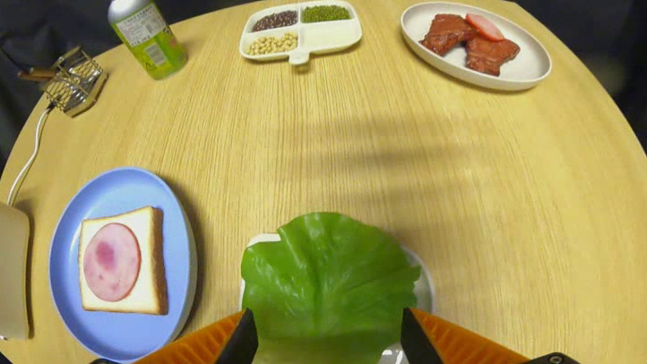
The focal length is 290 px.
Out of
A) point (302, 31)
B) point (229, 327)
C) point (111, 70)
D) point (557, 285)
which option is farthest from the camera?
point (111, 70)

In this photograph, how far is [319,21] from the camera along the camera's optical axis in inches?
13.41

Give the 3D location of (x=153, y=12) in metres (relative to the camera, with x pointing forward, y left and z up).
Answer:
(0.258, 0.209, 0.245)

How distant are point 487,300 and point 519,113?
217mm

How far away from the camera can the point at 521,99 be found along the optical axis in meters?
0.260

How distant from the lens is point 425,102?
271 mm

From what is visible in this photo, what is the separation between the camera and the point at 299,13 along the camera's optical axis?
36.0 cm

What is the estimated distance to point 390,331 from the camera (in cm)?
15.0

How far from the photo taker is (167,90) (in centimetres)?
33.7

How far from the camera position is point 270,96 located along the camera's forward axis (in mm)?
300

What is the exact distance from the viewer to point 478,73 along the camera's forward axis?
24.7 cm

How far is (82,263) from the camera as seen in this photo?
203 millimetres

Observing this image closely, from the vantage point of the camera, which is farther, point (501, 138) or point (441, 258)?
point (501, 138)

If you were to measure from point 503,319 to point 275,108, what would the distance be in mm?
300

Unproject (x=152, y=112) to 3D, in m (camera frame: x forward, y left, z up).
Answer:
(0.319, 0.216, 0.104)

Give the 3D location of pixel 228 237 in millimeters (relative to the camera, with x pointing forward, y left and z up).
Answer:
(227, 78, -51)

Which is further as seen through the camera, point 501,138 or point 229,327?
point 501,138

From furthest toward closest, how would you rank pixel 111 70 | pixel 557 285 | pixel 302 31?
pixel 111 70 > pixel 302 31 > pixel 557 285

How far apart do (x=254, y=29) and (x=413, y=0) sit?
262 mm

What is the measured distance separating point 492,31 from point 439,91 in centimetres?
15.2

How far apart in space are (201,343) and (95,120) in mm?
424

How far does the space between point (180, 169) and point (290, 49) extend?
198 mm

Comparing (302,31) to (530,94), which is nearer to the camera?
(530,94)
